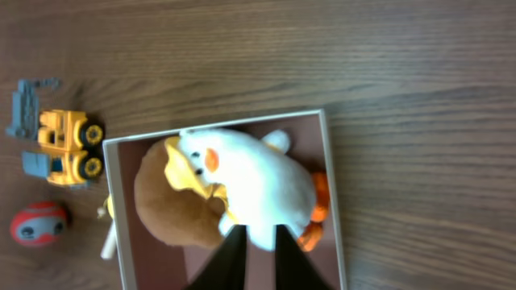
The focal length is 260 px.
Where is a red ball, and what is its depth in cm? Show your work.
Position in the image: (38, 224)
Opposite edges: (38, 202), (38, 246)
Apparent span = 246 - 202 = 44 px
True span ~ 5.6 cm
Depth = focal length * true span / apparent span = 260 * 5.6 / 44 = 33.1 cm
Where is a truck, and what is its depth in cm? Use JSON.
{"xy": [65, 162], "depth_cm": 30.9}
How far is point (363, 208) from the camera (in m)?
0.254
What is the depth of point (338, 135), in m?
0.256
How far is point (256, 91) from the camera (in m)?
0.278
